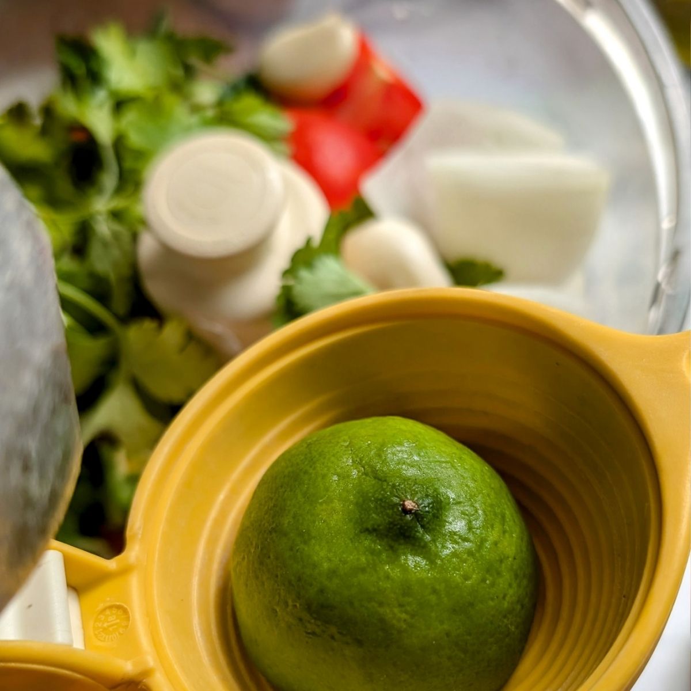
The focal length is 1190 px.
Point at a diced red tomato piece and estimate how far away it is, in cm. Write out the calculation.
Location: (374, 100)
Endpoints: (353, 65), (398, 137)
Apparent span = √((398 - 353)² + (137 - 65)²) = 85 px
True span ≈ 2.0 cm
Depth = focal length × true span / apparent span = 1190 × 2.0 / 85 = 28.0 cm
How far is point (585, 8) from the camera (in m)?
0.251
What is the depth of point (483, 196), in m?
0.231
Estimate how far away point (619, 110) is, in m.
0.248
